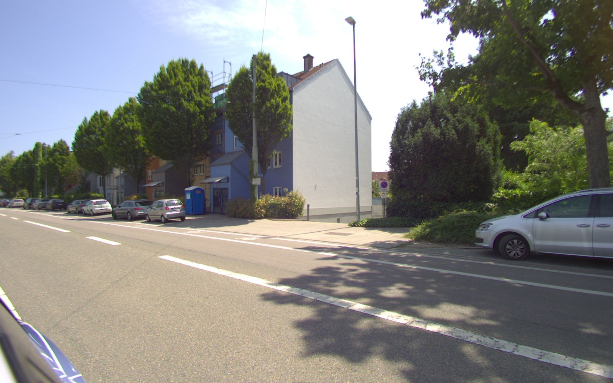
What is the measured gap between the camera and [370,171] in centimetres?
3222

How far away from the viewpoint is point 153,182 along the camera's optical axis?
34079 mm

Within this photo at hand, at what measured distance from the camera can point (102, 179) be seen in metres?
50.7

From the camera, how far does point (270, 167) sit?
83.3 ft

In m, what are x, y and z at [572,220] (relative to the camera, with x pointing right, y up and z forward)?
(5.95, -0.63, 6.99)

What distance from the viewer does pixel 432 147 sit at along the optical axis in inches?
586

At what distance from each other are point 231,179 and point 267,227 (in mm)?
8725

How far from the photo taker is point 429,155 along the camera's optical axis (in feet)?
47.5

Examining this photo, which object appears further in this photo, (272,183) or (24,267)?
(272,183)

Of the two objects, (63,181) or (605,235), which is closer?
(605,235)

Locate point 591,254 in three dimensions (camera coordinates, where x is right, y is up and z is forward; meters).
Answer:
(6.20, -1.33, 6.82)

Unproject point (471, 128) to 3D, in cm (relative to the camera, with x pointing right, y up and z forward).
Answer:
(754, 267, 1418)

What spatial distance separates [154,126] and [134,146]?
33.5ft

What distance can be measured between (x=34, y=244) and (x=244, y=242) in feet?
21.7

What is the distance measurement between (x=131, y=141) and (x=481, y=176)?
33327mm

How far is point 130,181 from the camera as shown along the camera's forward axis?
40.3 m

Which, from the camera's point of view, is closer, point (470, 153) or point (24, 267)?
point (24, 267)

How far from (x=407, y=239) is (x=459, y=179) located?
4888 mm

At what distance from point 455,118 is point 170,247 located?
1390cm

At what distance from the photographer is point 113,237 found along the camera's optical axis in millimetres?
11706

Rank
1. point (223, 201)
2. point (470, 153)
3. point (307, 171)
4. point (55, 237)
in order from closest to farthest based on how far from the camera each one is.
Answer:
point (55, 237) < point (470, 153) < point (307, 171) < point (223, 201)

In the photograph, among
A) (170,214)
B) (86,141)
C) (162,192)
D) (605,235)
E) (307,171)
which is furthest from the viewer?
(86,141)

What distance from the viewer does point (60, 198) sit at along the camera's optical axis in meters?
52.0
